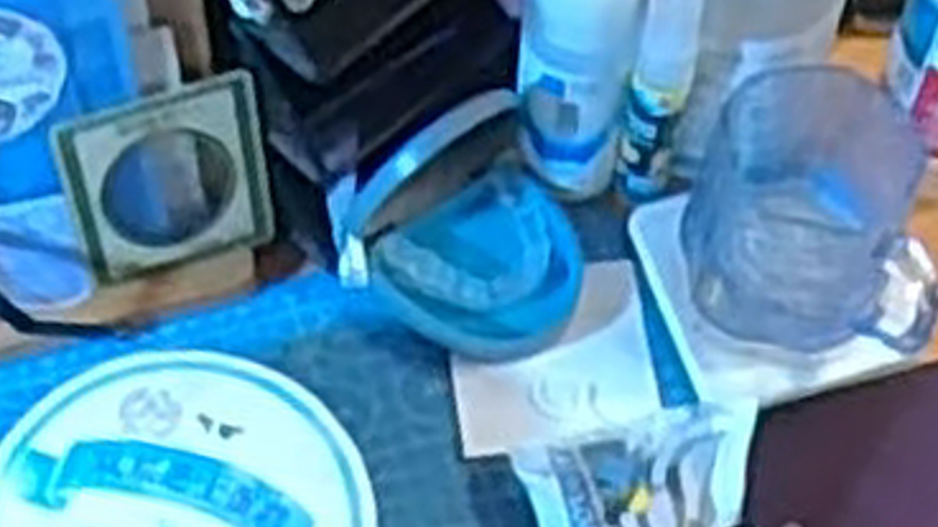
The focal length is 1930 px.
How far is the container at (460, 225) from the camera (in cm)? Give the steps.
Edge pixels: (428, 126), (533, 355)
True span ≈ 9.9 cm
Span in the image = √((533 − 428)² + (355 − 126)²) = 252 px
Depth = focal length × true span / span in the image = 1930 × 9.9 / 252 = 75.8 cm
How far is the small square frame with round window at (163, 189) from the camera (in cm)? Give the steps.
Edge pixels: (68, 200), (265, 150)
True span ≈ 7.7 cm
Span in the image = √((265 − 68)² + (200 − 150)²) = 203 px
Depth = focal length × true span / span in the image = 1930 × 7.7 / 203 = 73.2 cm
